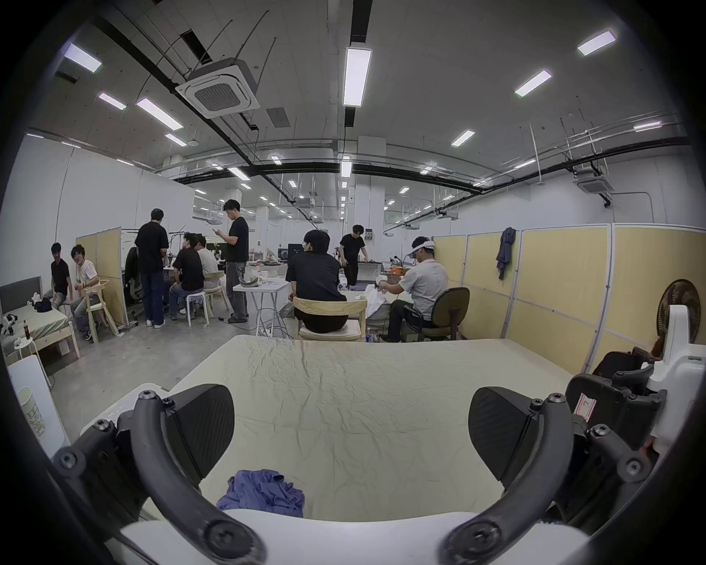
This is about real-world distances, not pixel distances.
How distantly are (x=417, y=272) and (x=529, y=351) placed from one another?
1.169m

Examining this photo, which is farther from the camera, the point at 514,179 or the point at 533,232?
the point at 514,179

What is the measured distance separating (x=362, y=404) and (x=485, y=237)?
2337 millimetres

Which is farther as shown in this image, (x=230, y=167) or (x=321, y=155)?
(x=321, y=155)

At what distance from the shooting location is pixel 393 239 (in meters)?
7.439

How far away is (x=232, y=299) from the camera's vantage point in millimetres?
2570

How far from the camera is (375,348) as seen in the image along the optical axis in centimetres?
119.9

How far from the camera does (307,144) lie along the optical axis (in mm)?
5897

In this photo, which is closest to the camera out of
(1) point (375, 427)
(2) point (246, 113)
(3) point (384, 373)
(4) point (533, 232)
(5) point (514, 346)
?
(1) point (375, 427)

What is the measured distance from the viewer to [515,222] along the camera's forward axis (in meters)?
5.252

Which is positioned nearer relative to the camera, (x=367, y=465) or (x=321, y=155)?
(x=367, y=465)

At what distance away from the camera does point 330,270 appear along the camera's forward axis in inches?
64.25

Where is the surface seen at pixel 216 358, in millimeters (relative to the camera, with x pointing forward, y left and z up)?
(887, 705, -384)

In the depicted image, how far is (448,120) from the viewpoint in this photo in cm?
443.0

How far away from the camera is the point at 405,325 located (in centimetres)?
228.0

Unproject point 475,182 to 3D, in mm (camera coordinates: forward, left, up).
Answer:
(6411, -4586, 3813)

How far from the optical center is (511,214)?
542.1cm

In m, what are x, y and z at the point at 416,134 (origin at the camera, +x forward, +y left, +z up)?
(5.618, -2.104, 4.969)

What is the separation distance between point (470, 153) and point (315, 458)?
873.0cm

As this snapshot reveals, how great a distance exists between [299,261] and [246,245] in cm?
142.9

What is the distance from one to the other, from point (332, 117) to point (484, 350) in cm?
671.7

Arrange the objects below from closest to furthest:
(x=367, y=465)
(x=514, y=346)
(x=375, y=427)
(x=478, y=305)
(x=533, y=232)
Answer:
(x=367, y=465), (x=375, y=427), (x=514, y=346), (x=533, y=232), (x=478, y=305)

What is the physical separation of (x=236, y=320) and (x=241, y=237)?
45.64 inches
